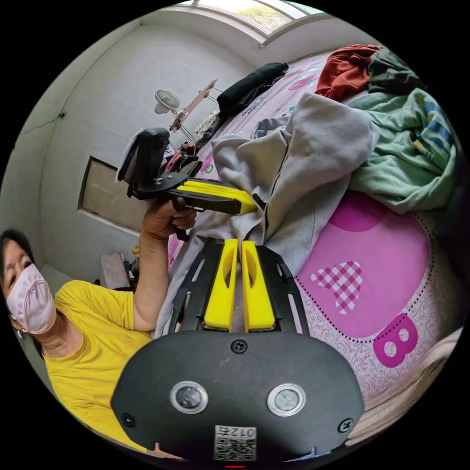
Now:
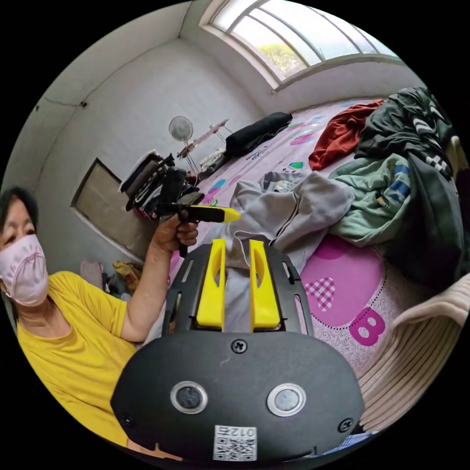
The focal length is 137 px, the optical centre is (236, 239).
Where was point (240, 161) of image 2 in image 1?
[236, 118]
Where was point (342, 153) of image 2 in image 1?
[352, 90]
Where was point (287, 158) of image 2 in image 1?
[286, 104]
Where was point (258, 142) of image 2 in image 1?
[253, 96]
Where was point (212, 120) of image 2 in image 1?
[200, 85]
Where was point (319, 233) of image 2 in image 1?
[334, 188]
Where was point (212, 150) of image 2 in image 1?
[206, 114]
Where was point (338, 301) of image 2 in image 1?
[364, 301]
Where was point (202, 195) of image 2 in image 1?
[199, 163]
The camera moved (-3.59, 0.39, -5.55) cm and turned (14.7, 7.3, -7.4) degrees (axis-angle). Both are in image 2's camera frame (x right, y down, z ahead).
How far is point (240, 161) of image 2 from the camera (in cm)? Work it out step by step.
Match in image 1: (236, 118)
Lens distortion: too large to triangulate
Estimated depth ~ 77.4 cm
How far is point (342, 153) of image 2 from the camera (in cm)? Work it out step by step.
Match in image 1: (352, 90)
Lens distortion: too large to triangulate
Estimated depth ~ 23.5 cm
